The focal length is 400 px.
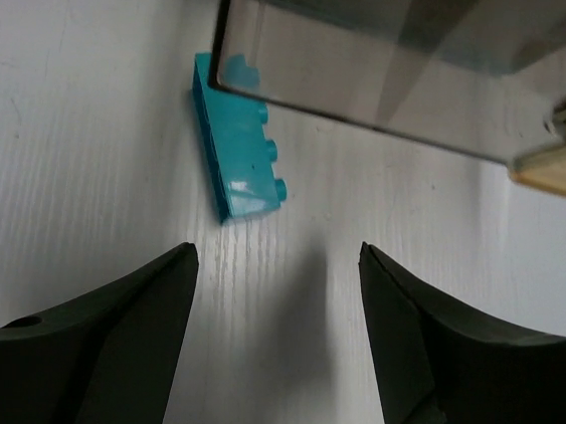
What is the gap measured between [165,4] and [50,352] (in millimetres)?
163

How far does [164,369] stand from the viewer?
0.375 ft

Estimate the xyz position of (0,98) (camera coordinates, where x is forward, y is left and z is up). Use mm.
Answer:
(154, 110, 44)

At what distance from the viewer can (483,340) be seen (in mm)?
61

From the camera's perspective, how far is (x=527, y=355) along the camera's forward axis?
0.043 meters

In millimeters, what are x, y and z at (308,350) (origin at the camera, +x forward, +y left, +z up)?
(173, -11, -61)

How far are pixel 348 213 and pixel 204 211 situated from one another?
0.067 metres

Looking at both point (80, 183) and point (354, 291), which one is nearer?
point (80, 183)

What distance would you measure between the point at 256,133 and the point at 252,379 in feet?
0.331

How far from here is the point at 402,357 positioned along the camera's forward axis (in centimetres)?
9.2

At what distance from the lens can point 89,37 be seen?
6.54 inches

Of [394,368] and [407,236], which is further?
[407,236]

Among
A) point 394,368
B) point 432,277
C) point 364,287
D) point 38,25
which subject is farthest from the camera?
point 432,277

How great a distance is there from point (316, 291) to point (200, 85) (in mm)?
99

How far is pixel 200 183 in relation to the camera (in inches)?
6.69

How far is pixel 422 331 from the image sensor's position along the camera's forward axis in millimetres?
77

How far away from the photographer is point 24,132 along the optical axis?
155 mm
